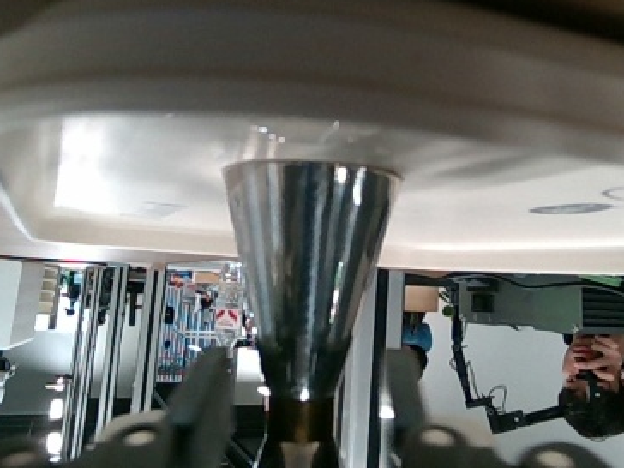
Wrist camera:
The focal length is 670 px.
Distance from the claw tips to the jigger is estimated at 0.064 m.
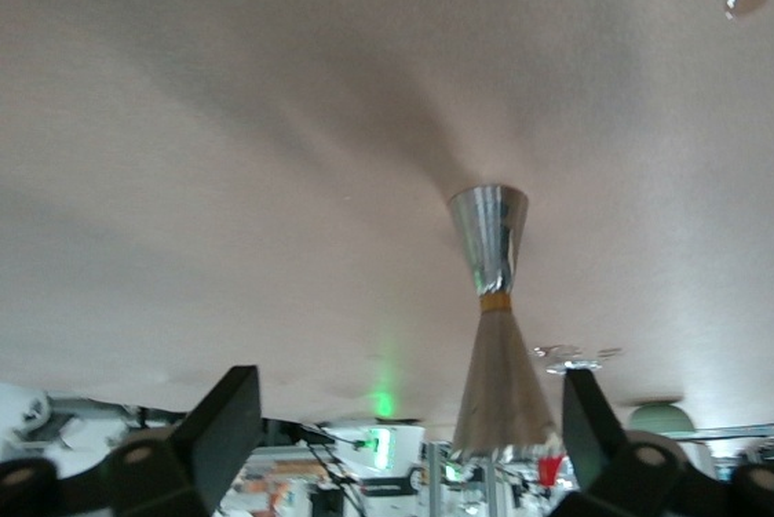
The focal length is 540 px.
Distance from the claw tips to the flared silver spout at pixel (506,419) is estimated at 0.053 m.
